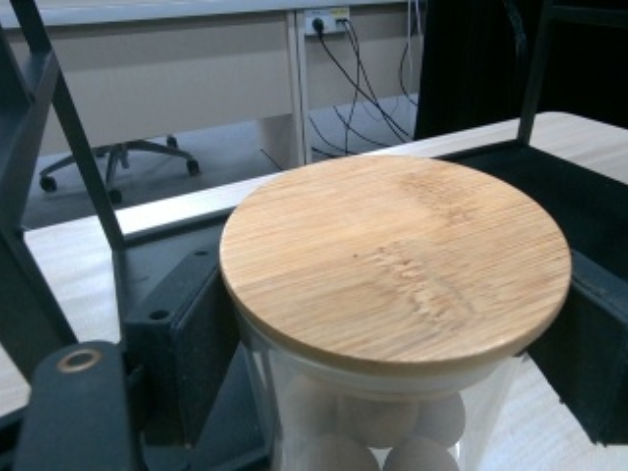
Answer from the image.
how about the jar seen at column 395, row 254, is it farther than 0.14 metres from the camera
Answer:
No
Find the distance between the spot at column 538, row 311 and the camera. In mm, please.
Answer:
63 millimetres
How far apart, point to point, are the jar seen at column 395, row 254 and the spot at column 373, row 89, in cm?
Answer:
174.4 centimetres
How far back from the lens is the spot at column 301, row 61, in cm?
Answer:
152.9 centimetres
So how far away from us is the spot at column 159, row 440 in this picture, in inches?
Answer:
2.9 inches
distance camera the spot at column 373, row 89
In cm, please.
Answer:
169.8 centimetres
